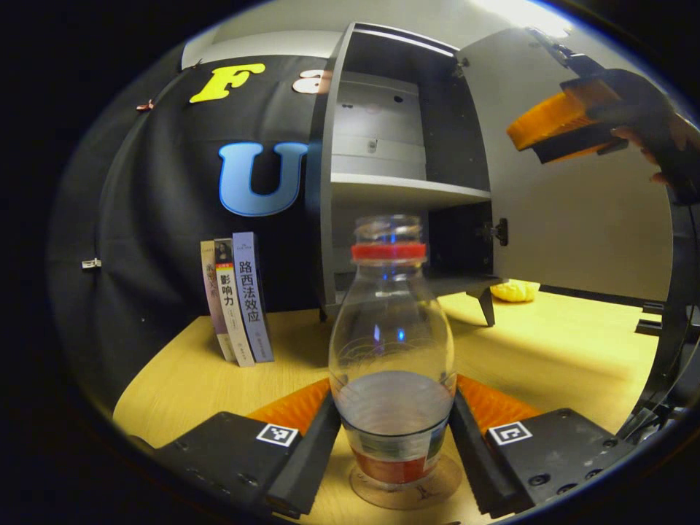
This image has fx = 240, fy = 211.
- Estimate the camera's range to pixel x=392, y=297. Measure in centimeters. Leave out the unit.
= 9.2
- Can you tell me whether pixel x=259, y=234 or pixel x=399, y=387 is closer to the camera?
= pixel x=399, y=387
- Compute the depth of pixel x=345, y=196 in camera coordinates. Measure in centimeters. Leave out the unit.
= 41.3
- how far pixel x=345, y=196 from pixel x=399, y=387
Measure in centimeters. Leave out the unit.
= 38.5
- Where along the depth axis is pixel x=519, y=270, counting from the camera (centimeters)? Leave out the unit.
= 36.4
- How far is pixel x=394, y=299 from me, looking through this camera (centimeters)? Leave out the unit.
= 9.2
